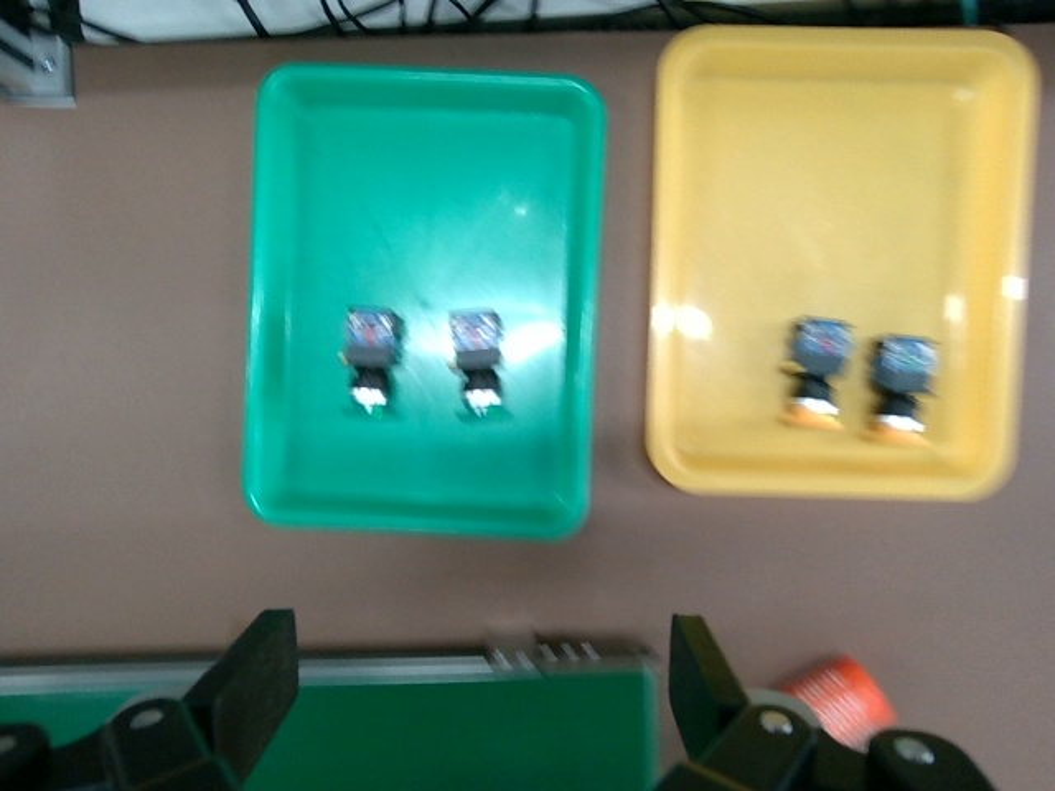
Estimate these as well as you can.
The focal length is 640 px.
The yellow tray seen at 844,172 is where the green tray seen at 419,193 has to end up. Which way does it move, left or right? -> right
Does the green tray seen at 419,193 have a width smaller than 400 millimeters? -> yes
